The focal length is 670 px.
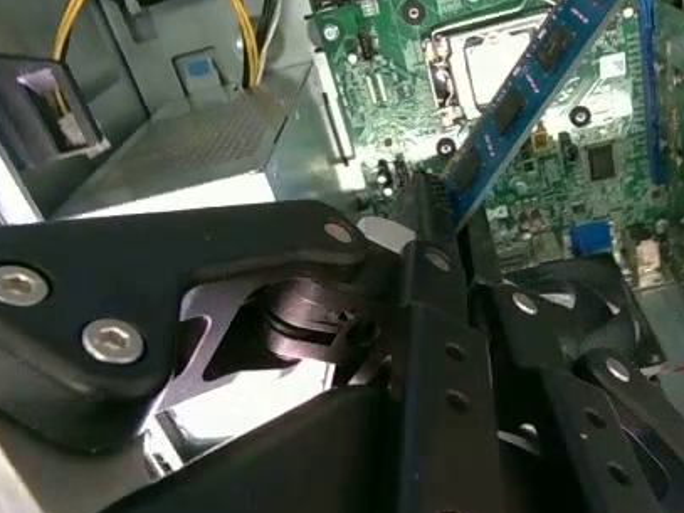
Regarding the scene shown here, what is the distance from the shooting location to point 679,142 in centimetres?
30.9

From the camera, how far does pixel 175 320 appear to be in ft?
0.28

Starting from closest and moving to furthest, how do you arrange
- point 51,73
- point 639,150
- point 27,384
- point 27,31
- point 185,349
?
point 27,384, point 185,349, point 51,73, point 27,31, point 639,150

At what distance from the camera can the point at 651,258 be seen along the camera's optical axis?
365 millimetres

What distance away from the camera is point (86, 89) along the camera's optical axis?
1.048 feet

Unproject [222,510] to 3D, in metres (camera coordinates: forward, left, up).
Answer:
(0.066, 0.012, -0.025)

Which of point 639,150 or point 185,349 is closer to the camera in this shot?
point 185,349

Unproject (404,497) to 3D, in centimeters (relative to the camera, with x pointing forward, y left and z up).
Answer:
(6.7, -0.6, -2.4)

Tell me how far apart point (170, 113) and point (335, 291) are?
27.0 centimetres

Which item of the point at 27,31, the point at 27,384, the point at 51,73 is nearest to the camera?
the point at 27,384

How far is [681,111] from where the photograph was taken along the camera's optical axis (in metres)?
0.30

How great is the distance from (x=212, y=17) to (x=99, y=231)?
0.958 ft

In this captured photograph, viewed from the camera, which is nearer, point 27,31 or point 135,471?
point 135,471

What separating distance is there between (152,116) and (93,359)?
311 mm

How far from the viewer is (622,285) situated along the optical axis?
313mm

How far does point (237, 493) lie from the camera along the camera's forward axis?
68mm

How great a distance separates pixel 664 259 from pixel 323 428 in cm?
33.8

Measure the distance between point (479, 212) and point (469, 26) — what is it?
0.21 meters

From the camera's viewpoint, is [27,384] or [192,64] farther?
[192,64]

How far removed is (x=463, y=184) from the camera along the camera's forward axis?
157mm

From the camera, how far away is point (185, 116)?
336 mm

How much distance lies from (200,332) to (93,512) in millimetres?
34

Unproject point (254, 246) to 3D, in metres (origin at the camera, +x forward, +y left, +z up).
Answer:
(0.103, 0.013, 0.002)
